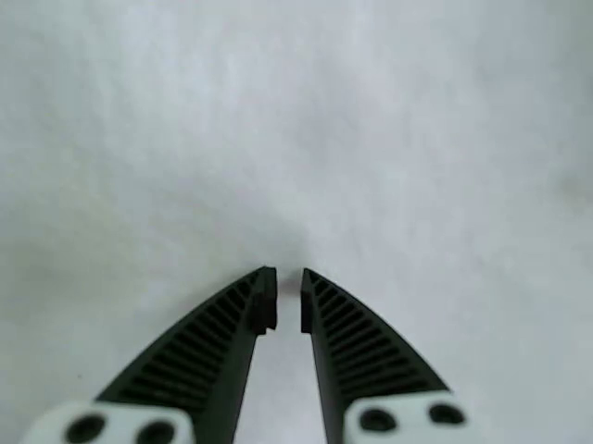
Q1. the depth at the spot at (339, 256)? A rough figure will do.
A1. 125 mm.

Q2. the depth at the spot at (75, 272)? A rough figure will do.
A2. 129 mm.

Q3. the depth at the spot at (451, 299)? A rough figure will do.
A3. 127 mm.

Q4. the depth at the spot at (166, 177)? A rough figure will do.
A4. 121 mm.

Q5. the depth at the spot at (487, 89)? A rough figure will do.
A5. 112 mm.

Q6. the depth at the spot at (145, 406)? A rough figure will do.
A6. 75 mm.

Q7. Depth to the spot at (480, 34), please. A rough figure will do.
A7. 110 mm.

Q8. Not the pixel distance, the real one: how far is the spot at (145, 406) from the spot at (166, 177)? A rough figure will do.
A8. 66 mm.

